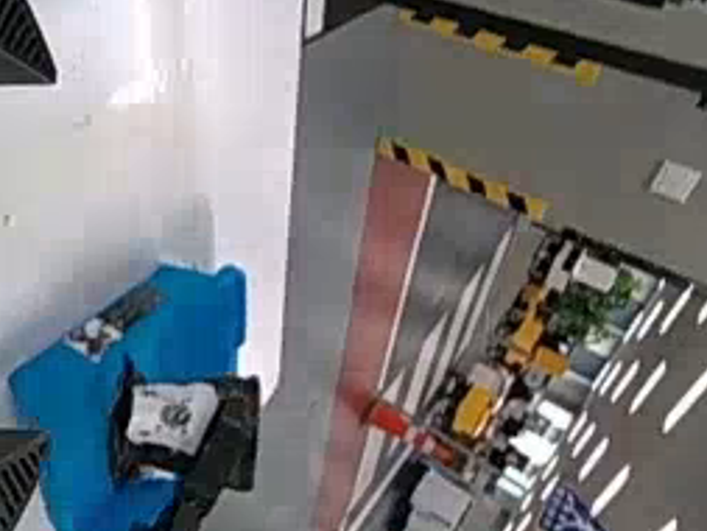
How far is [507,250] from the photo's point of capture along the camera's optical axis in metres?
7.935

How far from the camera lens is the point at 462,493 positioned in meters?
7.512

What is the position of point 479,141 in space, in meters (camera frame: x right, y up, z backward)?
(0.512, 0.521, -2.606)

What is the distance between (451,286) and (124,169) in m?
5.551

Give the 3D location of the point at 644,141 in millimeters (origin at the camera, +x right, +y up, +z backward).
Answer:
(1014, 442, -2276)

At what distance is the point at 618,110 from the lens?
2.267 m

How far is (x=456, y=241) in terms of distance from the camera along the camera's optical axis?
528.6 centimetres

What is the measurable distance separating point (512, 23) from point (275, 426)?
102.50 inches

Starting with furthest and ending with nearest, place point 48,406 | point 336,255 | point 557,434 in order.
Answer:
point 557,434
point 336,255
point 48,406

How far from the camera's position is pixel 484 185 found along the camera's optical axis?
2.704 m

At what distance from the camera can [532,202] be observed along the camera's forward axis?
2.626 m

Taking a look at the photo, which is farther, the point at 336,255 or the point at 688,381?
the point at 688,381

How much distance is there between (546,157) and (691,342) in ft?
20.795

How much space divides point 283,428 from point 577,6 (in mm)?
2640

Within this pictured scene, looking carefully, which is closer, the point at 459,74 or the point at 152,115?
the point at 152,115

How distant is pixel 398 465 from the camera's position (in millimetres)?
7598

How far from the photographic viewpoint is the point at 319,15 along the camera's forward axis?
198.3 centimetres

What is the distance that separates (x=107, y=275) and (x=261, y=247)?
0.249 meters

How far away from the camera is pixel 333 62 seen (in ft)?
7.218

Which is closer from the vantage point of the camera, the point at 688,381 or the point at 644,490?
the point at 644,490

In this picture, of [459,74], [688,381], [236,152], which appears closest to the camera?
[236,152]

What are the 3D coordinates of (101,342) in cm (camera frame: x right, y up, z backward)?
(-20.3, -6.2, -46.6)

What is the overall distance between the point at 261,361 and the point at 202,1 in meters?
0.533
